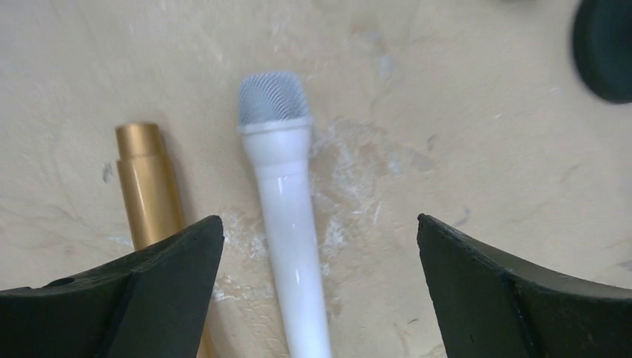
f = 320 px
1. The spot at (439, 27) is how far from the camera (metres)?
0.245
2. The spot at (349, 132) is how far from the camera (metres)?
0.244
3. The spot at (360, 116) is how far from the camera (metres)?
0.244
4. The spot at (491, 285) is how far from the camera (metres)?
0.088
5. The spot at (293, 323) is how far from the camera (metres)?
0.225
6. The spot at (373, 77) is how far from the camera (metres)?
0.242
